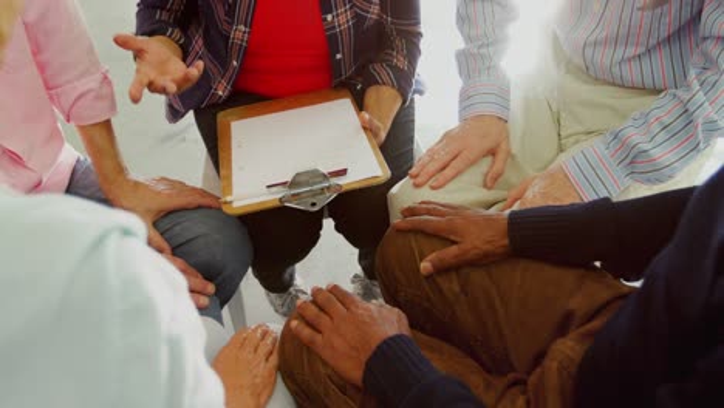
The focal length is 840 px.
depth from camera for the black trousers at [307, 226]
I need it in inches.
~55.9 inches

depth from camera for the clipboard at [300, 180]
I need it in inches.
~48.3 inches

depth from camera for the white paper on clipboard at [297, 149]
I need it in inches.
~50.7 inches

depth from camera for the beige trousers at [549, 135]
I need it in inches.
~52.4 inches

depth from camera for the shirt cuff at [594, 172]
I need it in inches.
~48.9 inches

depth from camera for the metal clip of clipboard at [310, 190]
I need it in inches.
~47.8 inches

